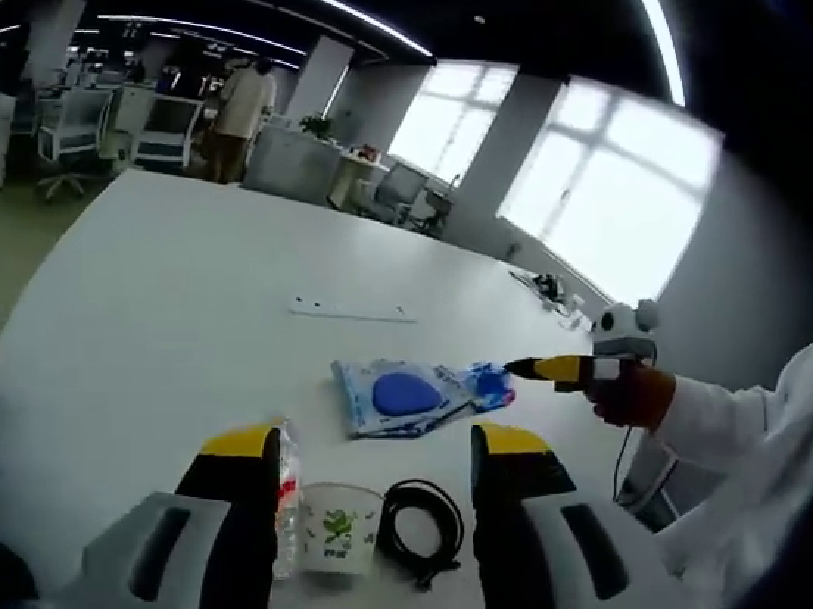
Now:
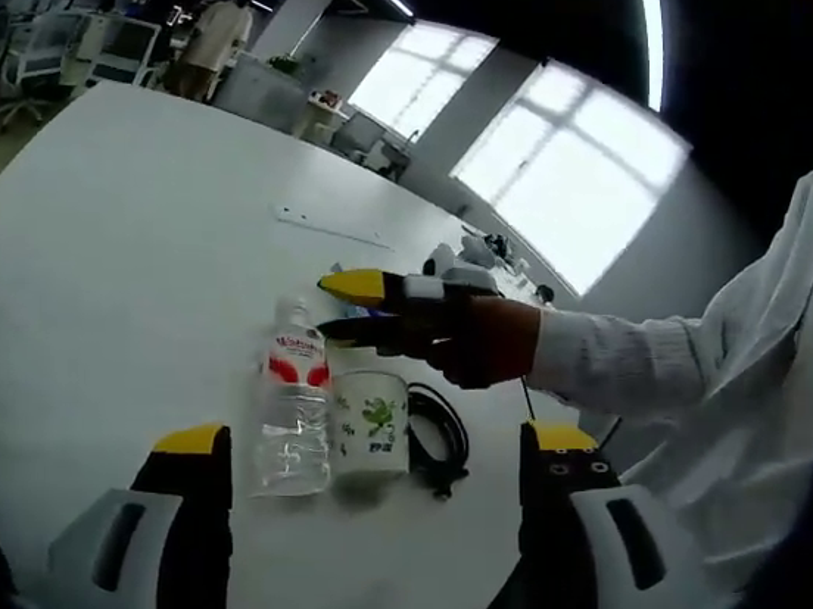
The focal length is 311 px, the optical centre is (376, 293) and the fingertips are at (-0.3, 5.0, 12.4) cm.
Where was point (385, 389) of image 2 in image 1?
[347, 502]
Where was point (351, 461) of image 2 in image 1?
[309, 561]
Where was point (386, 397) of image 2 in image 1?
[348, 510]
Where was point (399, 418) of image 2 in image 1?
[361, 527]
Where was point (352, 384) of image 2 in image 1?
[319, 495]
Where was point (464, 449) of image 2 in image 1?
[457, 541]
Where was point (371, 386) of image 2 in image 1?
[335, 498]
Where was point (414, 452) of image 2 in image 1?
[392, 551]
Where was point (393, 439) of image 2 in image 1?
[349, 547]
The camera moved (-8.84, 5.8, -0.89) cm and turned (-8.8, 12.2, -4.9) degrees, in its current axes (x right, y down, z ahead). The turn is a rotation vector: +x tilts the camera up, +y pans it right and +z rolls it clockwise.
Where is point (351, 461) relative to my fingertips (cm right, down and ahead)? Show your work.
Same point in image 1: (309, 561)
Lens distortion: too large to triangulate
Estimated depth ≈ 19.4 cm
Right of the camera ≈ -1.8 cm
Down from the camera ≈ 11.7 cm
Offset = (right, down, depth) − fingertips = (-1.8, 11.7, 19.4) − (-0.3, 5.0, 12.4) = (-1.5, 6.7, 7.0) cm
Between the fingers? no
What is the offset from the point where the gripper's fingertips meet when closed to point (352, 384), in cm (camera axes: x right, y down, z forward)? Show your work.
Same point in image 1: (319, 495)
Lens distortion: too large to triangulate
Estimated depth ≈ 22.9 cm
Right of the camera ≈ -1.8 cm
Down from the camera ≈ 7.0 cm
Offset = (right, down, depth) − fingertips = (-1.8, 7.0, 22.9) − (-0.3, 5.0, 12.4) = (-1.5, 2.0, 10.5) cm
Between the fingers? no
